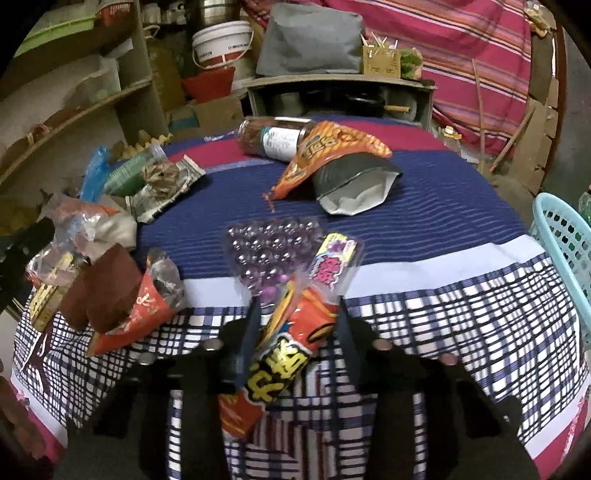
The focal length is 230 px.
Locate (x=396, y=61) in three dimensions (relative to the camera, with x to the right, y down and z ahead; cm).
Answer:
(39.4, -71.7, 61.9)

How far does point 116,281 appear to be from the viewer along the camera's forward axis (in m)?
0.14

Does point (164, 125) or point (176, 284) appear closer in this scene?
point (176, 284)

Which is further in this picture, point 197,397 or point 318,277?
point 318,277

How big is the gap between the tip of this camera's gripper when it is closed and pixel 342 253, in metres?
0.06

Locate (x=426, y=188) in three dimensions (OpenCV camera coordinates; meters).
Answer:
(0.140, -0.058, 0.212)

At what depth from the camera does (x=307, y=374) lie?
4.50 inches

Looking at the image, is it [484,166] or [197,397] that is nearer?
[197,397]

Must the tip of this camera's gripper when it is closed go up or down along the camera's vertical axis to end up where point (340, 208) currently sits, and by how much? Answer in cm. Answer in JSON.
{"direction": "up", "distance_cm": 6.6}

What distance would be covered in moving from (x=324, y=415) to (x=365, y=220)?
0.16 meters

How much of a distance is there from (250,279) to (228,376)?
94 mm

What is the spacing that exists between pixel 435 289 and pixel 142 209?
33.8 centimetres

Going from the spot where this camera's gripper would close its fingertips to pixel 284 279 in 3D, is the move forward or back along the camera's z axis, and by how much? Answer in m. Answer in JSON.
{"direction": "forward", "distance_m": 0.024}

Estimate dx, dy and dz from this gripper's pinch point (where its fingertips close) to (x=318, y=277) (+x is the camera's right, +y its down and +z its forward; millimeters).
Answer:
(14, -13, 22)

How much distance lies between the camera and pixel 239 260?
16.8cm

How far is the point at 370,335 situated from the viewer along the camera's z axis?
0.278 feet

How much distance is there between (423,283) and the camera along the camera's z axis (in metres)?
0.14

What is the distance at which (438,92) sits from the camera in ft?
3.03

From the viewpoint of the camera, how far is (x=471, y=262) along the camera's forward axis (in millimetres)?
146

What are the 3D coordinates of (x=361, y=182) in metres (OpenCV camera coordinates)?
(0.058, -0.053, 0.193)

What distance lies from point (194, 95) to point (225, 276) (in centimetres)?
94.5

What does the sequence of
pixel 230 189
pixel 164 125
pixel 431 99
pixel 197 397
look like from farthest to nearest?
1. pixel 164 125
2. pixel 431 99
3. pixel 230 189
4. pixel 197 397

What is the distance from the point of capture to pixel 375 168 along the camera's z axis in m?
0.17

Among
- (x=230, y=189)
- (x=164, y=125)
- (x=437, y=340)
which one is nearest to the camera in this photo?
(x=437, y=340)

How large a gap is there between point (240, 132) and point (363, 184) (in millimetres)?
200

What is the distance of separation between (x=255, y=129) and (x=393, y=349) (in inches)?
11.58

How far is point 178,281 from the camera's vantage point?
0.16 metres
